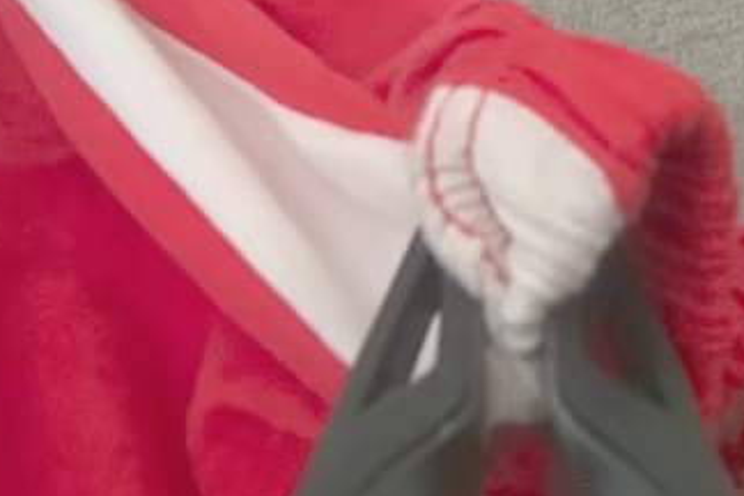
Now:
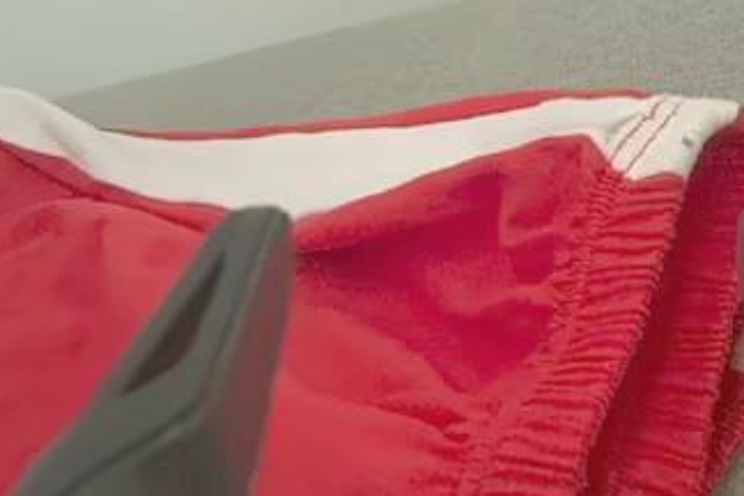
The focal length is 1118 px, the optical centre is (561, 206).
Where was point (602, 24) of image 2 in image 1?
out of view
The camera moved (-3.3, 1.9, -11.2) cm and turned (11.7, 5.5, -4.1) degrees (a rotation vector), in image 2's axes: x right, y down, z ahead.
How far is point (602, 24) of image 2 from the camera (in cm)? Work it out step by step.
Same point in image 1: out of view, so can't triangulate
Depth ~ 39.7 cm
